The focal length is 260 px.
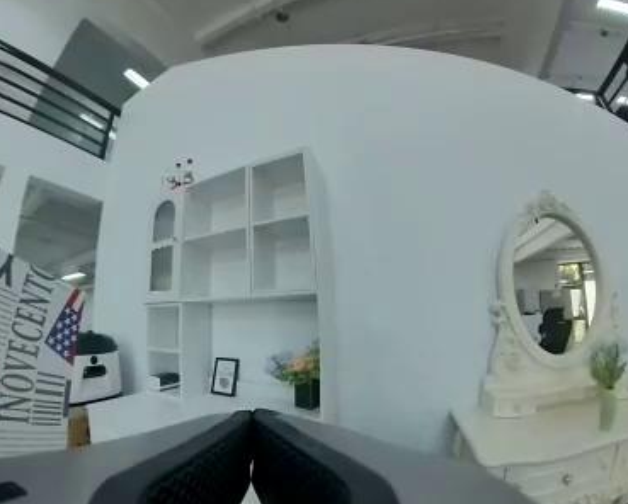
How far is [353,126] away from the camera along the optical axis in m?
1.414

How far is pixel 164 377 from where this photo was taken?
1.149m

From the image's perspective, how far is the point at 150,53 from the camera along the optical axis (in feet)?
9.997

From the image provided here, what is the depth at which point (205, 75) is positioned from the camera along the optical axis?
77.57 inches

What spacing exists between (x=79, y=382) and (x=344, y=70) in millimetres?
2535

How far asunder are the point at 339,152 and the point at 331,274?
67.6 cm

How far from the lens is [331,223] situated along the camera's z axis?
4.271 ft

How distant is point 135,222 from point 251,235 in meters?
1.330

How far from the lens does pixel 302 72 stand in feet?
5.366

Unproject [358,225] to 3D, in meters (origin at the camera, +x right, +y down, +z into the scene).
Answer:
(0.213, -0.127, 1.266)

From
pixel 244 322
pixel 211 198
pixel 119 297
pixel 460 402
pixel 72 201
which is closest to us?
pixel 460 402

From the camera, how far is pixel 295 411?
1001mm

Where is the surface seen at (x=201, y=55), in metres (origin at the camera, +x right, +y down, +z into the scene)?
(-2.047, -4.077, 4.299)

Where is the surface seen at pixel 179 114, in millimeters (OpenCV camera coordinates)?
(-1105, -1229, 1926)

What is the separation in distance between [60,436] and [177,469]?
219mm

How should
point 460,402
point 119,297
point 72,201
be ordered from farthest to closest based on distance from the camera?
point 72,201 → point 119,297 → point 460,402

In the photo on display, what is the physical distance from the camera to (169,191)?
4.400ft

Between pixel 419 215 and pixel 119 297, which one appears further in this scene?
pixel 119 297

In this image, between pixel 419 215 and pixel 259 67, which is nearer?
pixel 419 215

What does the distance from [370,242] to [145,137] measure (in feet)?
7.375

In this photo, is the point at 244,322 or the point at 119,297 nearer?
the point at 244,322

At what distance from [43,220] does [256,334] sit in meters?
3.068

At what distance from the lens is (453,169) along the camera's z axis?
3.996ft
